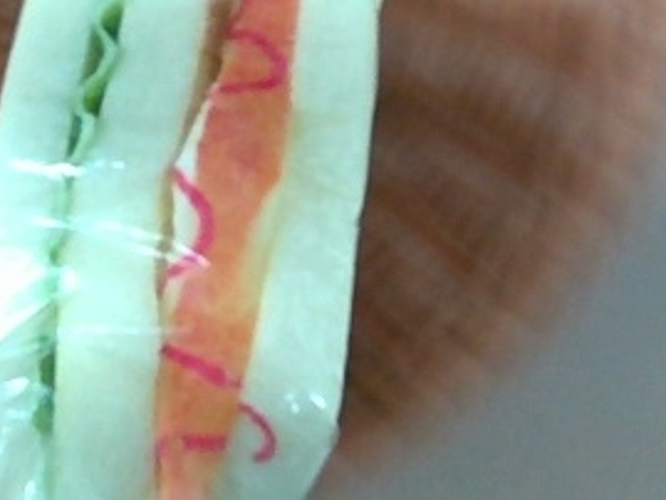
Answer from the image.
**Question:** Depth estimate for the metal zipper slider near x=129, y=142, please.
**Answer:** I don't see the metal zipper slider anywhere in the frame.

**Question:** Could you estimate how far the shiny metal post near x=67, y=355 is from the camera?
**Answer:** I can't find the shiny metal post in this picture.

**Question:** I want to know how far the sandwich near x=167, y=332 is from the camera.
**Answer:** Roughly 0.108 m from the viewpoint.

